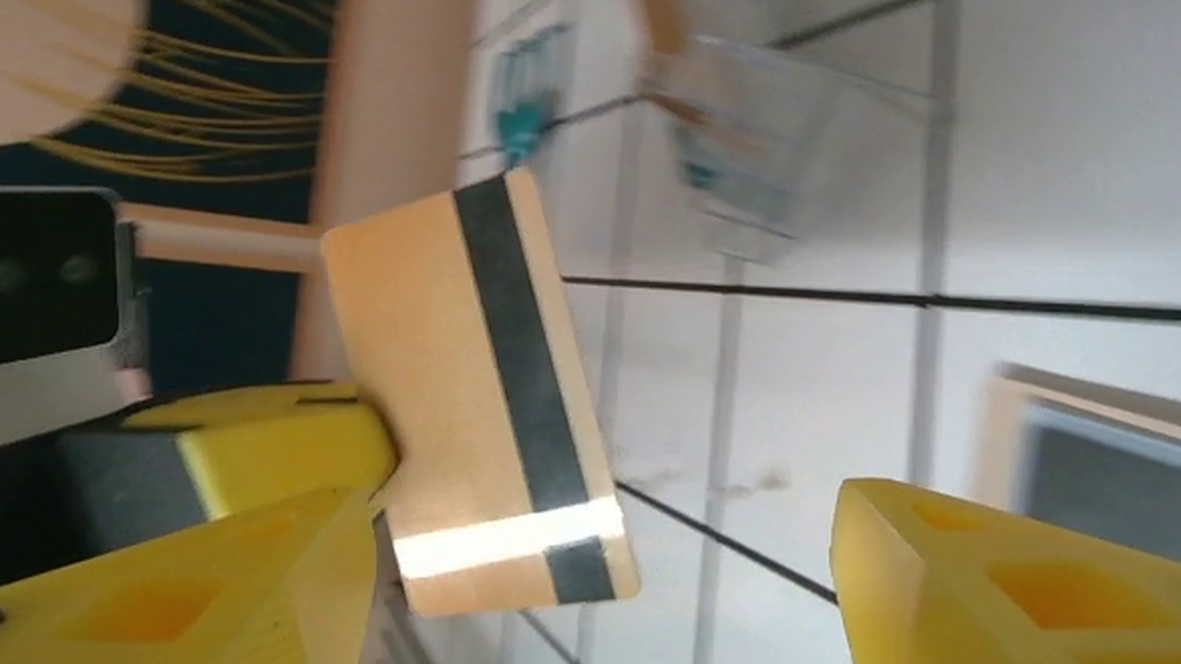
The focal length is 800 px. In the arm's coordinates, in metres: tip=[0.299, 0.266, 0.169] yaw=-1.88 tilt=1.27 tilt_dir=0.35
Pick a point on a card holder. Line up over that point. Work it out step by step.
Card holder: pixel (1129, 475)
Where the gripper would land: right of the picture
Gap right in the picture ~ -0.025 m
Gap up in the picture ~ 0.012 m
Picture right, in the arm's axes = (cos(yaw), sin(yaw)) = (cos(-1.88), sin(-1.88)) = (-0.304, -0.953)
Picture up, in the arm's axes = (-sin(yaw), cos(yaw)) = (0.953, -0.304)
Move = gap right * picture right + gap up * picture up = -0.025 * (-0.304, -0.953) + 0.012 * (0.953, -0.304) = (0.019, 0.020) m
Goal = tip + move = (0.299, 0.266) + (0.019, 0.020) = (0.318, 0.286) m
Length of the move = sqrt(0.019**2 + 0.020**2) = 0.028 m
Lined up before the move (within 0.02 m)? 0.028 >= 0.02, so no
